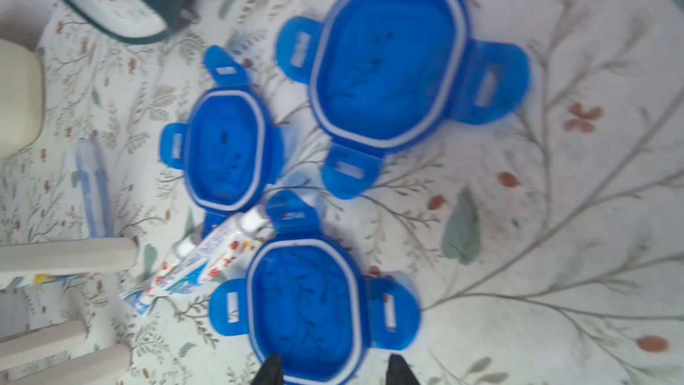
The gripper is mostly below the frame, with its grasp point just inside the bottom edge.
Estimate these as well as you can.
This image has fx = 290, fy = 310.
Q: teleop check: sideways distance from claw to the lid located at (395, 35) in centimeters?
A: 3 cm right
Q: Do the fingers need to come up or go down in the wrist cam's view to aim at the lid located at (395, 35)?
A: up
